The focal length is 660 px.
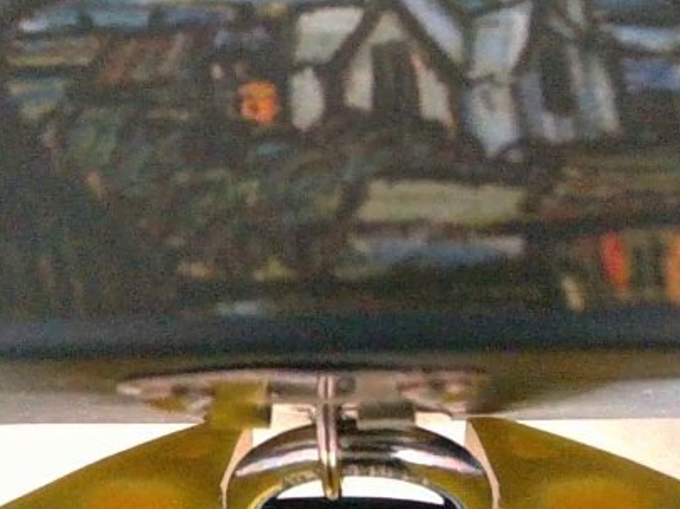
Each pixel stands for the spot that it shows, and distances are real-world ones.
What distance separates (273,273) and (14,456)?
0.155 meters

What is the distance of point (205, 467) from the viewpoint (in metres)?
0.077

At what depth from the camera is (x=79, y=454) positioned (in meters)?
0.182

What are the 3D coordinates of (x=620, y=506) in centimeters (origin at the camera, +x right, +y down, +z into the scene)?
(2.8, 2.5, 6.7)

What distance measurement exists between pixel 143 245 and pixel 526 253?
0.109ft

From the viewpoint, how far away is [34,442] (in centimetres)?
18.0

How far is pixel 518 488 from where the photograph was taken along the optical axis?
2.84 inches

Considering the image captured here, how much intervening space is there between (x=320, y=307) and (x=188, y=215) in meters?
0.014

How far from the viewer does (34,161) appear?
2.31 inches

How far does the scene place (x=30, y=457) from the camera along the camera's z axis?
18.0 cm

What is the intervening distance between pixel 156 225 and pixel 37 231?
0.010 metres

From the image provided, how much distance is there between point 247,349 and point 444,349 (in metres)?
0.017

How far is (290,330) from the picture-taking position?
0.187 ft

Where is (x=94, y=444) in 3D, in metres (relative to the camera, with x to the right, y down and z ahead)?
(-0.066, 0.051, 0.182)

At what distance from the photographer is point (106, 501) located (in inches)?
2.73

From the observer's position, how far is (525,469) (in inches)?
2.94

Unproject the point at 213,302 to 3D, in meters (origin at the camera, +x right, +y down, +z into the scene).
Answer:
(-0.011, 0.004, 0.057)
